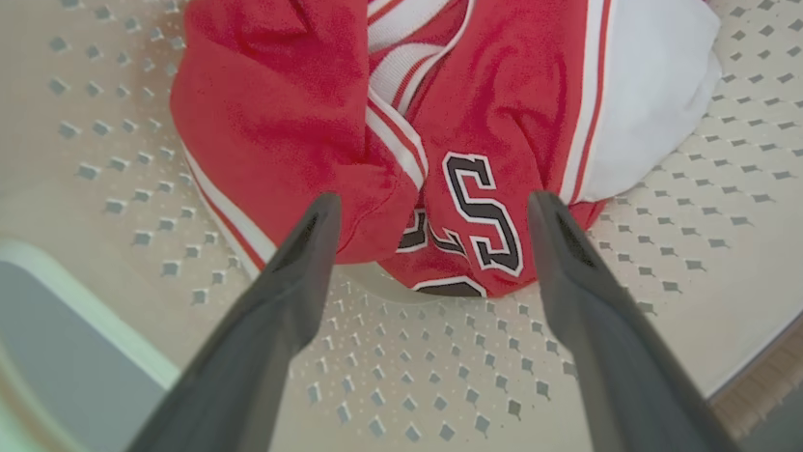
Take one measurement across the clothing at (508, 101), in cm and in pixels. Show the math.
Real size ~ 22.9 cm
Endpoints: (180, 69), (697, 120)
Size in pixels = sqrt((697 - 180)**2 + (120 - 69)**2) = 520 px
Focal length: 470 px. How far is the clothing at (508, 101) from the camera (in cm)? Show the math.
Distance from the camera = focal length * real size / size in pixels = 470 * 22.9 / 520 = 20.7 cm
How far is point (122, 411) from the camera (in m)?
0.254
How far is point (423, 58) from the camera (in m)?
0.215
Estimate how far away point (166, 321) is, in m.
0.160
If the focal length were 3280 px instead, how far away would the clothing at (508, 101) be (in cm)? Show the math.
Distance from the camera = focal length * real size / size in pixels = 3280 * 22.9 / 520 = 144.4 cm
